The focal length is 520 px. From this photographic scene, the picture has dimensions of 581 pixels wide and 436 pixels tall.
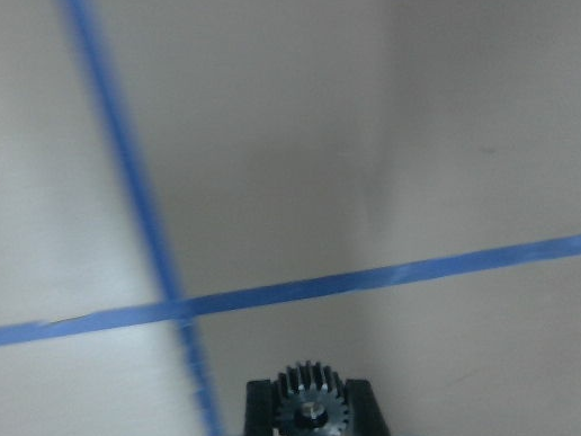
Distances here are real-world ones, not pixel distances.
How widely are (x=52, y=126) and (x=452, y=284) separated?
0.17 meters

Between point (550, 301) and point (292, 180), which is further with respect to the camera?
point (550, 301)

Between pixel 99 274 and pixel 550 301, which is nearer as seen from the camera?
pixel 99 274

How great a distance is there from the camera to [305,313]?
0.727ft

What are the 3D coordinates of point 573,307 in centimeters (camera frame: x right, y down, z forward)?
(12.3, 3.9, 23.1)

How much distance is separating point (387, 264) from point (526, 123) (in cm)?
7.5

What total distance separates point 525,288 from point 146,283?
0.16m

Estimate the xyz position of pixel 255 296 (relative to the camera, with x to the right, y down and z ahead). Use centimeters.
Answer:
(-1.5, 3.3, 21.7)

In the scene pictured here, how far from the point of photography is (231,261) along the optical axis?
0.693 ft

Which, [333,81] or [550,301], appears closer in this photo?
[333,81]

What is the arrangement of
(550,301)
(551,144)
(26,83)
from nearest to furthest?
(26,83)
(551,144)
(550,301)

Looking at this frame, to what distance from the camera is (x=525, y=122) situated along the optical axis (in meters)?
0.20

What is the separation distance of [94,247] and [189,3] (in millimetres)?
99

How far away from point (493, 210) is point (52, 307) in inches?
7.24

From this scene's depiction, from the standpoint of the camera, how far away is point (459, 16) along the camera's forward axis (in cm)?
18.9

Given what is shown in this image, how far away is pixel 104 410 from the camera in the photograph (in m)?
0.23

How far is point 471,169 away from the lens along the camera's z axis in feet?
0.68

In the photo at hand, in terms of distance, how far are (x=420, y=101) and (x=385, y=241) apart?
56 mm

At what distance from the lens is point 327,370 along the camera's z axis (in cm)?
14.9

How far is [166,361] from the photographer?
0.733 ft

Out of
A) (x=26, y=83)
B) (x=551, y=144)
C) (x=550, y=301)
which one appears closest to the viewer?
(x=26, y=83)

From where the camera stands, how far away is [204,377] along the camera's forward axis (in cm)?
22.8

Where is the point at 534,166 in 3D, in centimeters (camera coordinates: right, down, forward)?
(9.5, -2.0, 20.9)
